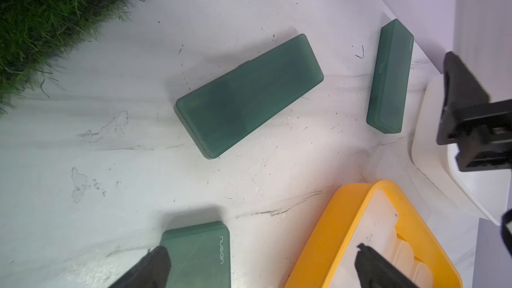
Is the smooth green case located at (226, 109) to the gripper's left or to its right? Left, I think.
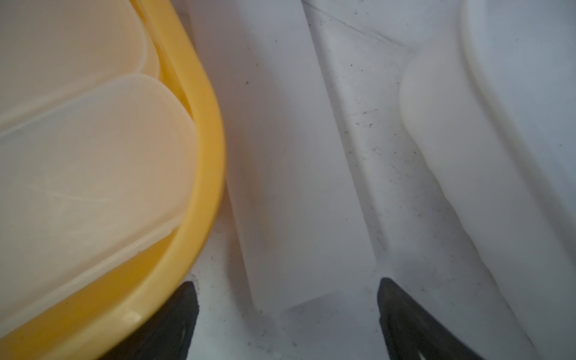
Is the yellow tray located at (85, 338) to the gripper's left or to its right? Left, I think.
